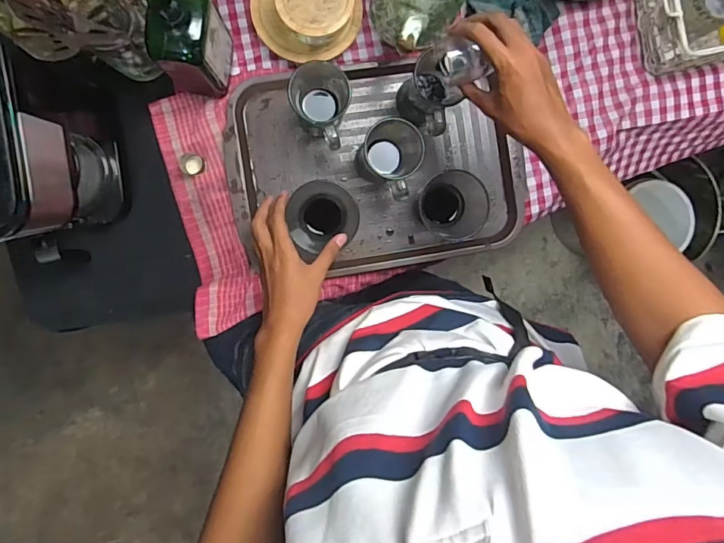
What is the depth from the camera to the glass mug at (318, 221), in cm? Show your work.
Opposite edges: (289, 233), (353, 198)
Physical span parallel to the image plane: about 10.1 cm
Span in pixels = sqrt((353 - 289)^2 + (233 - 198)^2) = 73 px
Focal length: about 470 px
Distance from the camera = focal length * physical span / span in pixels = 470 * 10.1 / 73 = 65.0 cm
